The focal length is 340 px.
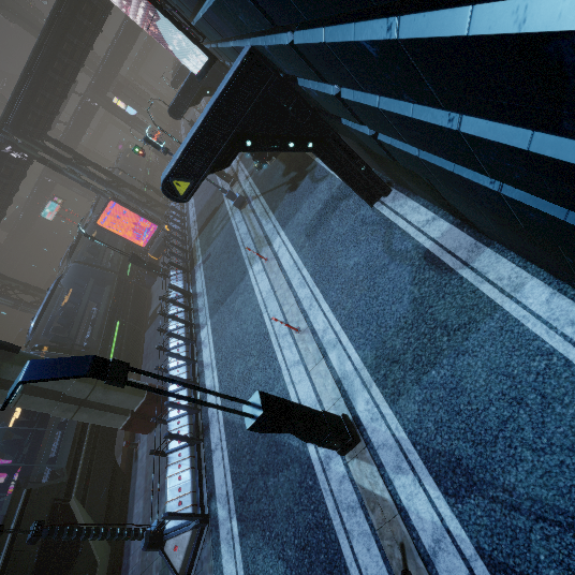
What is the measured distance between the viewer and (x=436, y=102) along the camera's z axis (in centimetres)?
279

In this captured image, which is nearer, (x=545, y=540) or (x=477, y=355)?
(x=545, y=540)

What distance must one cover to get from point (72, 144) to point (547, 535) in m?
63.5

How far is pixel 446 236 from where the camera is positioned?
7.39 m

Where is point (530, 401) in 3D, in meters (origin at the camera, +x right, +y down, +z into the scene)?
(3.64, 1.71, 4.93)

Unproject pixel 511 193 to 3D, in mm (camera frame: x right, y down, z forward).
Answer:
(2200, -920, 3262)

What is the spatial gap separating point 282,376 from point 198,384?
489 cm

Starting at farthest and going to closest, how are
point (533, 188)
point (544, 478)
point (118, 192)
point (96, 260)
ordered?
point (118, 192) > point (96, 260) > point (544, 478) > point (533, 188)

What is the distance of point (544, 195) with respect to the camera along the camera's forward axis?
8.85 ft

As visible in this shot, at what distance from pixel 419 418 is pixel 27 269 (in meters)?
64.0

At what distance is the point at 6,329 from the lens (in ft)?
147

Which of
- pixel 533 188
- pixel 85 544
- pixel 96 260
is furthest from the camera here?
pixel 96 260

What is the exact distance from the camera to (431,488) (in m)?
5.45

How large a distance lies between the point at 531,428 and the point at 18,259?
220 feet

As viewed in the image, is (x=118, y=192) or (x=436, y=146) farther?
(x=118, y=192)

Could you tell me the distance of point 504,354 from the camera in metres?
5.47

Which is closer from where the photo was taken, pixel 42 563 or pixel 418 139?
pixel 418 139

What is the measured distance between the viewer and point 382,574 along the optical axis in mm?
5481

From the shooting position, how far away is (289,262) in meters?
12.0

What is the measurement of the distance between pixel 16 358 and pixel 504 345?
13.4 m

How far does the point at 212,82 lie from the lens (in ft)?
57.1

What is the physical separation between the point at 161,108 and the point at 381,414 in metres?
78.0

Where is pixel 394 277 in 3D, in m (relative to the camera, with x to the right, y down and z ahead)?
(2.55, -0.24, 8.04)
